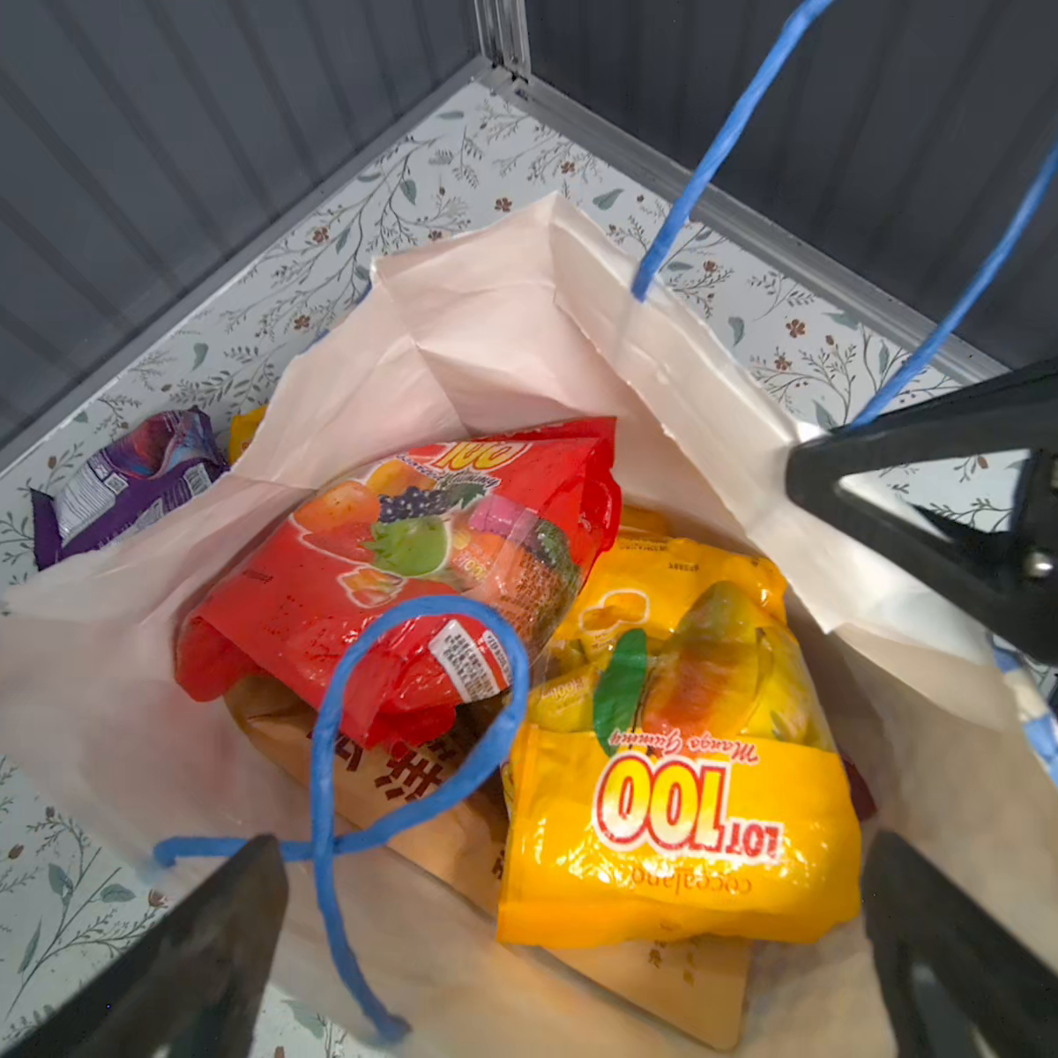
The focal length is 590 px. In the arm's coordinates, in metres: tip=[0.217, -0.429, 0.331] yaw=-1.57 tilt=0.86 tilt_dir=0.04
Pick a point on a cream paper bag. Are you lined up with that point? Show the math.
Cream paper bag: at (496, 332)
Going straight down, the gripper lands at: (582, 830)
Gap right in the picture ~ -0.031 m
Gap up in the picture ~ 0.168 m
Picture right, in the arm's axes = (cos(yaw), sin(yaw)) = (cos(-1.57), sin(-1.57)) = (0.001, -1.000)
Picture up, in the arm's axes = (-sin(yaw), cos(yaw)) = (1.000, 0.001)
Move = gap right * picture right + gap up * picture up = -0.031 * (0.001, -1.000) + 0.168 * (1.000, 0.001) = (0.168, 0.031) m
Goal = tip + move = (0.217, -0.429) + (0.168, 0.031) = (0.385, -0.398) m
Length of the move = sqrt(0.168**2 + 0.031**2) = 0.171 m
Lined up (within 0.02 m)? 0.171 >= 0.02, so no
